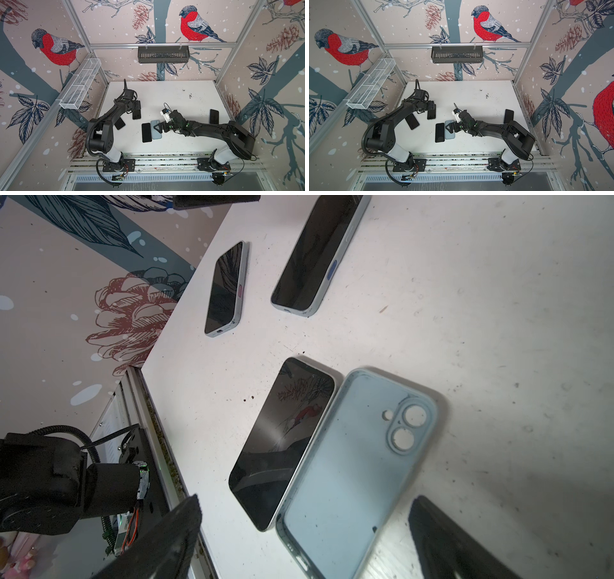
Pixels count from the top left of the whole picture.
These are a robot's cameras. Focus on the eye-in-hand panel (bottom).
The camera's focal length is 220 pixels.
| required lateral move for the empty pale blue case located at <351, 467> | right |
| remaining end effector advance to the bare black phone located at <282, 441> (cm) | 10.0 |
| side offset from the fingertips to the bare black phone located at <282, 441> (cm; use signs: + is right) | -2.0 |
| remaining stroke from the gripper tips to the empty pale blue case located at <351, 467> (cm) | 6.2 |
